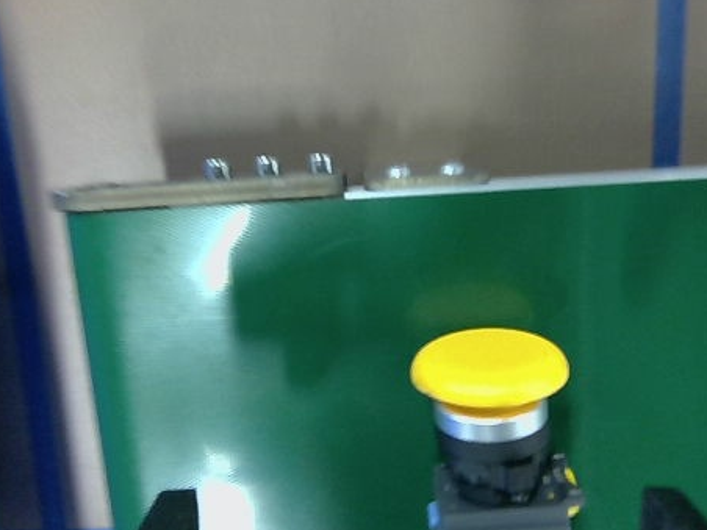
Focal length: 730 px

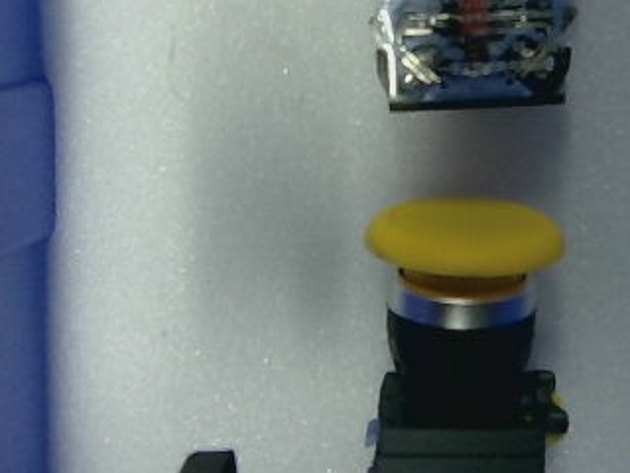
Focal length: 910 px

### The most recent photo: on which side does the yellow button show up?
right

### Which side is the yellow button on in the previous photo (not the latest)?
right

